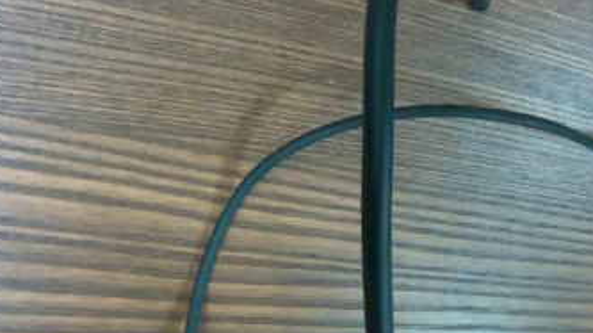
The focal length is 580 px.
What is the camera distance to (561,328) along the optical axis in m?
0.257

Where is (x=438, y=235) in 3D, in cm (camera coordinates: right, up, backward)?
(5.8, -2.8, -22.8)

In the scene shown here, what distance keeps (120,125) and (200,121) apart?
0.94 inches

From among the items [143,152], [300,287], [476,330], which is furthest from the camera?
[476,330]

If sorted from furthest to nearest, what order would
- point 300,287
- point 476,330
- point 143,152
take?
point 476,330 > point 300,287 > point 143,152

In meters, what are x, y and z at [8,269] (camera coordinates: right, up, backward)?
(-0.089, -0.033, -0.194)

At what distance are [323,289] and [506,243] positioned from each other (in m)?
0.082

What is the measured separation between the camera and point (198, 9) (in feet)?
0.614

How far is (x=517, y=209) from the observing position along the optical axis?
0.233 meters

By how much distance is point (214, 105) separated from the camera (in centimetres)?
19.6

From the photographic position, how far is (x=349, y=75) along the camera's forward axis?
0.665ft

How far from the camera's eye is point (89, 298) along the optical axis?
0.202 m

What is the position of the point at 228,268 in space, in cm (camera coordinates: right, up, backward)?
(-2.3, -3.6, -21.1)

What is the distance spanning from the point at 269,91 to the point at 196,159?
33 mm

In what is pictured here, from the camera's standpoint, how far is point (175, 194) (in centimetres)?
20.0

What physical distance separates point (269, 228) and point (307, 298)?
3.3 centimetres

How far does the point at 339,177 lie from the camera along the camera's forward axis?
211mm

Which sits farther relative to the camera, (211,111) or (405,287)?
(405,287)

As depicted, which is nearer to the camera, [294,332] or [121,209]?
[121,209]

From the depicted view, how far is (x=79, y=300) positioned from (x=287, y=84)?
9.9 cm

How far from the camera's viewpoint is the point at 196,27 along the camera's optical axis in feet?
0.618

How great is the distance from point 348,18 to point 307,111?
1.35 inches
